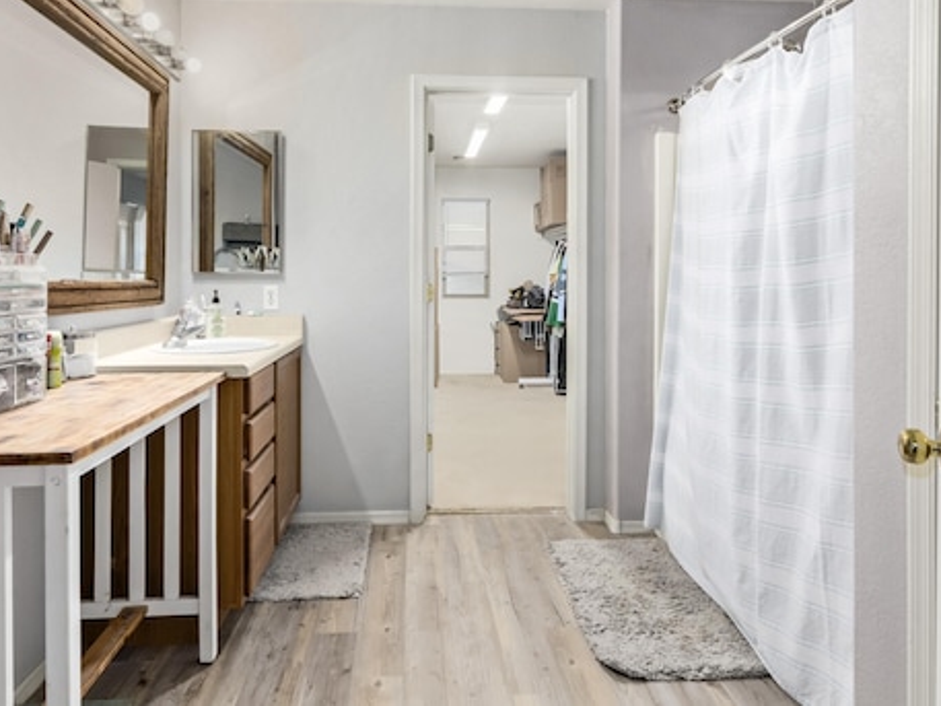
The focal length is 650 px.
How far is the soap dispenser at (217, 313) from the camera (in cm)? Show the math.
Opposite edges: (217, 289), (215, 337)
Actual size ≈ 21.2 cm
Size in the image = √((217 - 215)² + (337 - 289)²) = 48 px
Distance = focal length × actual size / size in the image = 650 × 21.2 / 48 = 287.1 cm
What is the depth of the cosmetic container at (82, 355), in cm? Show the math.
Opposite edges: (80, 330), (80, 378)
Actual size ≈ 14.2 cm
Size in the image = 378 - 330 = 48 px
Distance = focal length × actual size / size in the image = 650 × 14.2 / 48 = 192.3 cm
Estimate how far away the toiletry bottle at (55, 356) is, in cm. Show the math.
Opposite edges: (56, 331), (55, 388)
Actual size ≈ 15.9 cm
Size in the image = √((56 - 55)² + (388 - 331)²) = 57 px
Distance = focal length × actual size / size in the image = 650 × 15.9 / 57 = 181.3 cm
